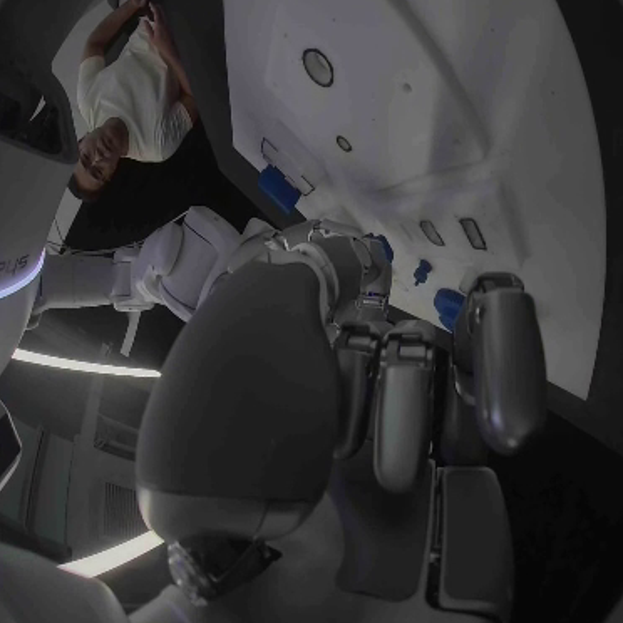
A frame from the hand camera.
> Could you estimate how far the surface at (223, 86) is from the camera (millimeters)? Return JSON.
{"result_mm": 201}
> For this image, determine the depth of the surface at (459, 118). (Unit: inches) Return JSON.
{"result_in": 2.7}
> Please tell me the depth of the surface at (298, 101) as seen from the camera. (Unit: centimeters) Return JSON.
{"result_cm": 13.1}
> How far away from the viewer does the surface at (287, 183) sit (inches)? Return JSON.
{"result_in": 10.8}
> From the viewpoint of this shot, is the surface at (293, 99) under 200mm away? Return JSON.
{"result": true}
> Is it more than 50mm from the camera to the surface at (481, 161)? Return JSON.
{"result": true}
